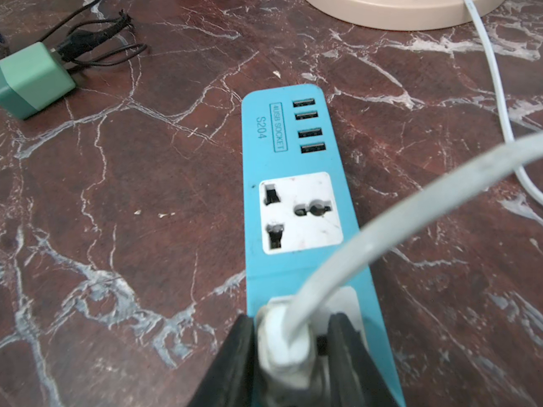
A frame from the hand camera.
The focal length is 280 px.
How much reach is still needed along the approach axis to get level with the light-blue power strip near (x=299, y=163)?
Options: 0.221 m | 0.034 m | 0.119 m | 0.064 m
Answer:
0.064 m
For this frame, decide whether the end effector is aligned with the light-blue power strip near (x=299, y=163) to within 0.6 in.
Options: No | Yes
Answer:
No
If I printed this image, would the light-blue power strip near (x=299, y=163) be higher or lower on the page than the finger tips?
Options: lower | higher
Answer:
higher
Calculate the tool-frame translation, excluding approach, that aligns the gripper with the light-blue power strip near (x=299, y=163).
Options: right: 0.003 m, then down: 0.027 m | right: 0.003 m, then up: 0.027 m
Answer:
right: 0.003 m, then up: 0.027 m
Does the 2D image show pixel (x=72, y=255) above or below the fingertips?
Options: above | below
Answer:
above
